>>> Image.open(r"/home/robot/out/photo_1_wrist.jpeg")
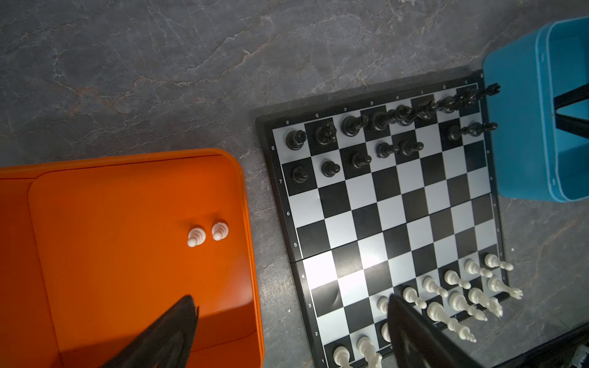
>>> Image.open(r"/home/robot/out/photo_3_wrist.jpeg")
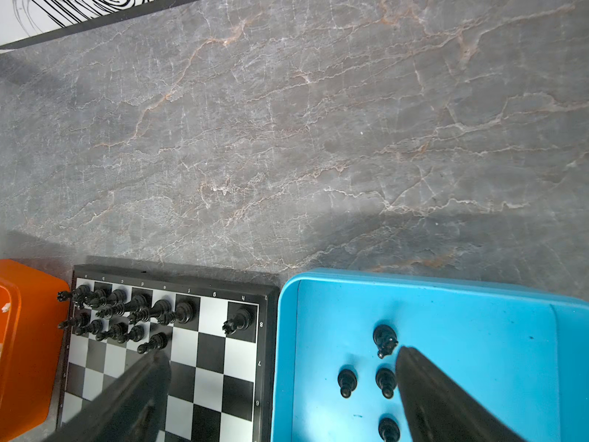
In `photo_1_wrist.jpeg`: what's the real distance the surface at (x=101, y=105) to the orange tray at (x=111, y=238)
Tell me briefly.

About 0.114 m.

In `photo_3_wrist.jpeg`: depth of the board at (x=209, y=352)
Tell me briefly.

Somewhere near 0.236 m.

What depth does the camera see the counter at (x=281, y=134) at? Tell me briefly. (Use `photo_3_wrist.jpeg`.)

The camera is 0.254 m from the counter at (x=281, y=134).

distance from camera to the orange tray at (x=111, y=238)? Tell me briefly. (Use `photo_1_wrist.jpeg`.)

Around 0.190 m.

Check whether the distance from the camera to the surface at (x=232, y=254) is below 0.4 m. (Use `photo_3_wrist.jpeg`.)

Yes

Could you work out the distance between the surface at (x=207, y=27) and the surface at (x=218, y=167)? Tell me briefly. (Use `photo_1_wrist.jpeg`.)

Straight line: 0.126 m.

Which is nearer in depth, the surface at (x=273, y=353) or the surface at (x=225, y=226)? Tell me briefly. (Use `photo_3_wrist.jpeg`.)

That would be the surface at (x=273, y=353).

